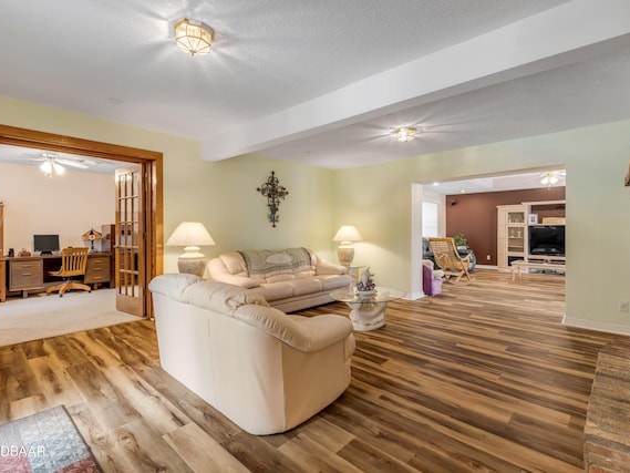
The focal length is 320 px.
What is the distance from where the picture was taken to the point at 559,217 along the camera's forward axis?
29.5 ft

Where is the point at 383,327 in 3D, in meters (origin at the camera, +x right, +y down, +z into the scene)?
(0.84, 1.12, 3.96)

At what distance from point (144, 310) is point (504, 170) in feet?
17.8

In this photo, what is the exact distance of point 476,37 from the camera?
85.7 inches

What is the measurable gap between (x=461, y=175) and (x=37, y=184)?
809 cm

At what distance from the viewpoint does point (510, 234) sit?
953 cm

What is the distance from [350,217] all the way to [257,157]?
2240mm

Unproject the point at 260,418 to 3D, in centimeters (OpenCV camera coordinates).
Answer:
(-32, 106, 186)

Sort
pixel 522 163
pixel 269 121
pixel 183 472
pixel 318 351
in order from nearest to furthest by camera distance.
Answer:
1. pixel 183 472
2. pixel 318 351
3. pixel 269 121
4. pixel 522 163

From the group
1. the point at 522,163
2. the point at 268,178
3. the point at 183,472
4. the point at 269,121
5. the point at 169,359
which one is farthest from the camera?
the point at 268,178

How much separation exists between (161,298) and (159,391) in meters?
0.70

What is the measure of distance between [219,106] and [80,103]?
4.67 ft

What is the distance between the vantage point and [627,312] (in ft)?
12.4

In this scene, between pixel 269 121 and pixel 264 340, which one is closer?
pixel 264 340

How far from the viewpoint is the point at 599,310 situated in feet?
12.9

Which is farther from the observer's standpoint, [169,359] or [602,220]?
[602,220]

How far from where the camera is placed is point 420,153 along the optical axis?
526 cm

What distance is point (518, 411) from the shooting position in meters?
2.15

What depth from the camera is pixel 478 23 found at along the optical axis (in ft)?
6.69

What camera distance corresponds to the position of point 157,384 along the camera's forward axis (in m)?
2.49

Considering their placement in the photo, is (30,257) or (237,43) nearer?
(237,43)

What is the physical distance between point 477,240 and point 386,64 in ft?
29.4

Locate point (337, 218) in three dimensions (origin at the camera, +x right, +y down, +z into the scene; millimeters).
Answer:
(464, -375, 6782)
